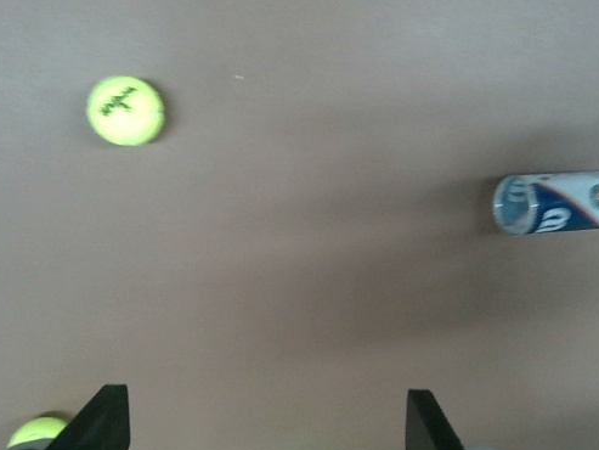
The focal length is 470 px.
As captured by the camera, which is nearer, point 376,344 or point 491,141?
point 491,141

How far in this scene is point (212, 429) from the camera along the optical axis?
635 millimetres

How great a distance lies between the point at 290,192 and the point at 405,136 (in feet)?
0.50

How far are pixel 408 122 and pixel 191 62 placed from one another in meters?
0.26

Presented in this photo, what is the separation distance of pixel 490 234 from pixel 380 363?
0.753 feet

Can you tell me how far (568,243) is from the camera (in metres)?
0.65

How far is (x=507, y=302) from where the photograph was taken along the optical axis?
65.9 cm

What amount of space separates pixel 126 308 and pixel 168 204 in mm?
140

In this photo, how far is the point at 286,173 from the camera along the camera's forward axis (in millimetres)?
556

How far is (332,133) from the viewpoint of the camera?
1.814 feet

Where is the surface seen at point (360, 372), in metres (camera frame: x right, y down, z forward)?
(0.084, 0.206, 0.649)

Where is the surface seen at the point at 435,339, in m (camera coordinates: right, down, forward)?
(0.191, 0.161, 0.655)

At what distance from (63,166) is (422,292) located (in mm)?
465

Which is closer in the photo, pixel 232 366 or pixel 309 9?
pixel 309 9

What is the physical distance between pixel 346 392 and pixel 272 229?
10.34 inches

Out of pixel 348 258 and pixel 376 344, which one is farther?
pixel 376 344

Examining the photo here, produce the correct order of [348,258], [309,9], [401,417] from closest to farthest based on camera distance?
1. [309,9]
2. [348,258]
3. [401,417]

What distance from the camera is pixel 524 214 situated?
0.54 metres

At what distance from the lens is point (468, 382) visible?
686mm

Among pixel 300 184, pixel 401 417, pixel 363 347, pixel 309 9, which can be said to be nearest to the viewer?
pixel 309 9

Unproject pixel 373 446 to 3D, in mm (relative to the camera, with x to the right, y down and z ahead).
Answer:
(110, 330, 689)

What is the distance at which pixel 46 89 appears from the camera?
1.605 feet

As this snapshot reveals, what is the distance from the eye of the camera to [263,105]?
20.90 inches
